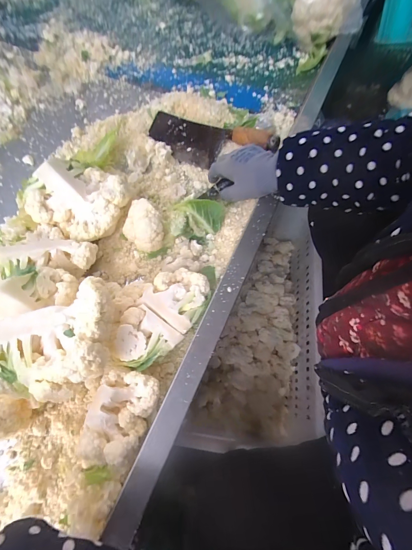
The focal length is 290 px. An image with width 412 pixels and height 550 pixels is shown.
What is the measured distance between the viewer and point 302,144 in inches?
14.66

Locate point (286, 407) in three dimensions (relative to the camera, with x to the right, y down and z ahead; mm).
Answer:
(172, 284, 612)

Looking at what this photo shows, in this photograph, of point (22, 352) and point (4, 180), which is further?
point (4, 180)

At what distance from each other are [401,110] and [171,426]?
0.88 metres

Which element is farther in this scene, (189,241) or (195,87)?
(195,87)

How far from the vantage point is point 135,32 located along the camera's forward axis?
779 mm

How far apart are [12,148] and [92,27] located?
1.643ft

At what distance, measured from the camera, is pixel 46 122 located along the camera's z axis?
61.9cm

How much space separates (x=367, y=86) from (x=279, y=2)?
2.375ft

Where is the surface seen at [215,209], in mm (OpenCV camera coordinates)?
(15, -108, 468)

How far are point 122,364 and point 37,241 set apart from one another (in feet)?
0.79

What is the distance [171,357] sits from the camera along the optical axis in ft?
1.29

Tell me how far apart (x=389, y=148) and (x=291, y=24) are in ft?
1.68

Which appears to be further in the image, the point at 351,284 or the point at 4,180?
the point at 4,180

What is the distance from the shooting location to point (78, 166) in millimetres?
472

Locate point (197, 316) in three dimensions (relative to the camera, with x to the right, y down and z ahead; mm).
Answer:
(-11, 55, 372)

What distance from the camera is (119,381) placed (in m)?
0.34

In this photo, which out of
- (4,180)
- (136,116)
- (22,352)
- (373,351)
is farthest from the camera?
(136,116)

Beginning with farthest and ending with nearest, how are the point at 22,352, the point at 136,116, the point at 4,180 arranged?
the point at 136,116
the point at 4,180
the point at 22,352

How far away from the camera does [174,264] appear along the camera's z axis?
432 mm

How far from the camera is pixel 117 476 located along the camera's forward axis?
1.047 ft

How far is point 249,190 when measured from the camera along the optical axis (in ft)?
1.45

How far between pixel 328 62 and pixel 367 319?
0.58 meters
